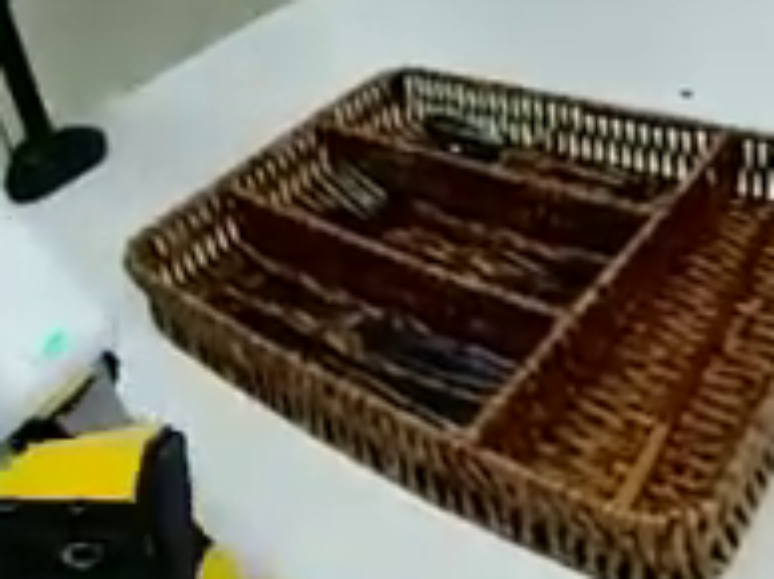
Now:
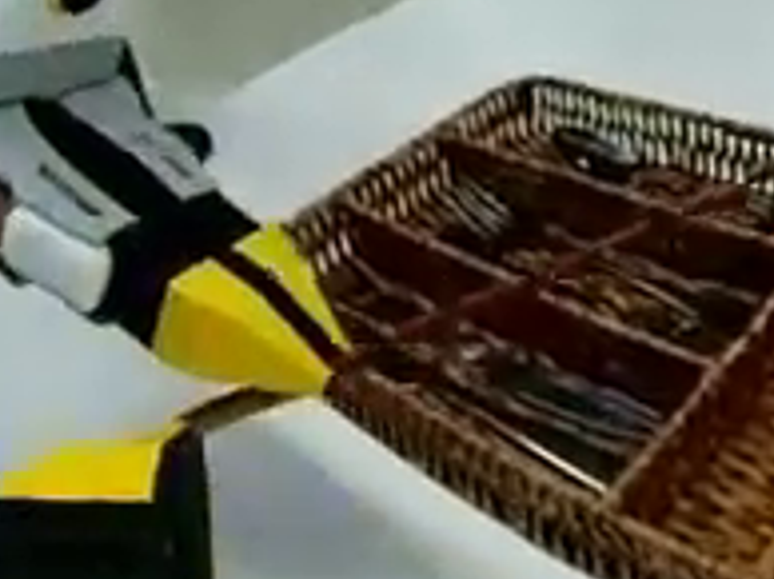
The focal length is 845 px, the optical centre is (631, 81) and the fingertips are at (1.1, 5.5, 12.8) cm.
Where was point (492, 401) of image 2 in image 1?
[369, 363]
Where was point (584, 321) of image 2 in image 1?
[449, 283]
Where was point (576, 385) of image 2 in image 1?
[445, 346]
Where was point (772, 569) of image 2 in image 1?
[628, 502]
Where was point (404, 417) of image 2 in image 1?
[288, 380]
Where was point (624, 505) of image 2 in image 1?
[483, 440]
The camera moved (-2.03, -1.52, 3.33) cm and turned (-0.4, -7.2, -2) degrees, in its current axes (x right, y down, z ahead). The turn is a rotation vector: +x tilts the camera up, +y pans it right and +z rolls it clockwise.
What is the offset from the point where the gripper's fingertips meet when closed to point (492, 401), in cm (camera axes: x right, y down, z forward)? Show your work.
Match in image 1: (369, 363)
Lens distortion: large, but it mostly cancels out here
Without the rotation = (369, 363) rotated by (0.4, 7.2, 2) degrees = (473, 341)
Disparity in y = 341 - 401 = -60 px
Pixels from centre = 341 - 81 = 260 px
Depth = (focal length * move down - pixels from centre * move ahead) / disparity = (845 * (-1.52) - 260 * 3.33) / (-60) = (-1284.4 - 865.8) / (-60) = -2150.2 / (-60) = 35.8 cm
Right of the camera ≈ -6.3 cm
Down from the camera ≈ 14.4 cm
Offset = (right, down, depth) - fingertips = (-6.3, 14.4, 35.8) - (1.1, 5.5, 12.8) = (-7.4, 8.9, 23.0) cm
Between the fingers? no
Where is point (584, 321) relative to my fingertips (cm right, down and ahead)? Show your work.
Match in image 1: (449, 283)
Lens distortion: small
Without the rotation = (449, 283) rotated by (0.4, 7.2, 2) degrees = (551, 268)
Disparity in y = 268 - 321 = -53 px
Pixels from centre = 268 - 81 = 187 px
Depth = (focal length * move down - pixels from centre * move ahead) / disparity = (845 * (-1.52) - 187 * 3.33) / (-53) = (-1284.4 - 622.71) / (-53) = -1907.11 / (-53) = 36.0 cm
Right of the camera ≈ -2.1 cm
Down from the camera ≈ 10.6 cm
Offset = (right, down, depth) - fingertips = (-2.1, 10.6, 36.0) - (1.1, 5.5, 12.8) = (-3.2, 5.1, 23.2) cm
Between the fingers? no
